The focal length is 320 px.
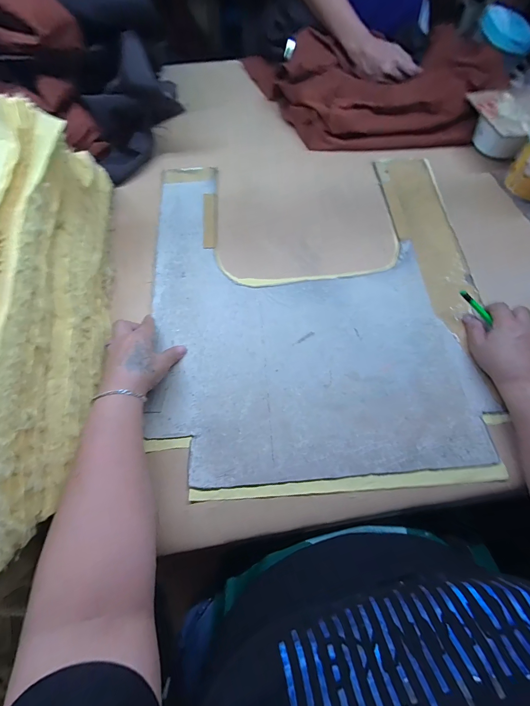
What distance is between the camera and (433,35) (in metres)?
0.687

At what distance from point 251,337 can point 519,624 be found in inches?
13.46

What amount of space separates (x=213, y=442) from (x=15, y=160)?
355 mm

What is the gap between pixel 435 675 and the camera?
0.171 metres

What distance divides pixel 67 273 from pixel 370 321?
378 millimetres

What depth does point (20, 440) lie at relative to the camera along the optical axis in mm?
266

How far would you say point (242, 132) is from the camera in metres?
0.601

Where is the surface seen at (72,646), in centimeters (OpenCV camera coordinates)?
(-12.0, 18.3, 20.0)

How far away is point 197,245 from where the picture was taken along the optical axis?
1.581 ft

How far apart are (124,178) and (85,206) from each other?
5.30 inches

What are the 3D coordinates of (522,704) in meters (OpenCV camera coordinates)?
(0.125, 0.171, 0.156)

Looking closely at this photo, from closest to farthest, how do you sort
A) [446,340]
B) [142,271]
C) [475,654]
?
[475,654], [446,340], [142,271]

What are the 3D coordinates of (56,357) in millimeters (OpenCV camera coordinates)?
(-215, 5, 329)

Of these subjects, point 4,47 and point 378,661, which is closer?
point 378,661

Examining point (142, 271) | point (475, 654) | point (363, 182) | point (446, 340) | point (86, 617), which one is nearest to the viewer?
point (475, 654)

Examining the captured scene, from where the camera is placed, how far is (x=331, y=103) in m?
0.535

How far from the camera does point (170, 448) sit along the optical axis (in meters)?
0.365

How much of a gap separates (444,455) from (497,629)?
198 mm

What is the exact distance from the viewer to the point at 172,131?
594mm

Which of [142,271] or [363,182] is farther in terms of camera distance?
[363,182]

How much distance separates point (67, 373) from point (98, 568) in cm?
18.9

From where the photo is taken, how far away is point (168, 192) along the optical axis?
1.745 ft

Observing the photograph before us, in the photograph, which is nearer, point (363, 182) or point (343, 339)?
point (343, 339)
